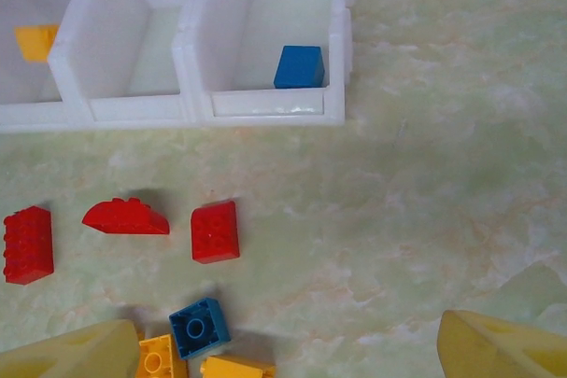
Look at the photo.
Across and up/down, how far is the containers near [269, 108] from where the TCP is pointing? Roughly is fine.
1 centimeter to the left and 1 centimeter up should do it.
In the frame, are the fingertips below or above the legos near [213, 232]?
In the frame, the fingertips are below the legos near [213, 232].
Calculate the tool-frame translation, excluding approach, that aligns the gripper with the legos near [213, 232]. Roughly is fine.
In gripper coordinates, pointing the fingers straight at the legos near [213, 232] calls for a shift of 5 centimeters to the left and 7 centimeters down.
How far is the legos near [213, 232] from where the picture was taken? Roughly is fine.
I'd estimate 28 centimeters.
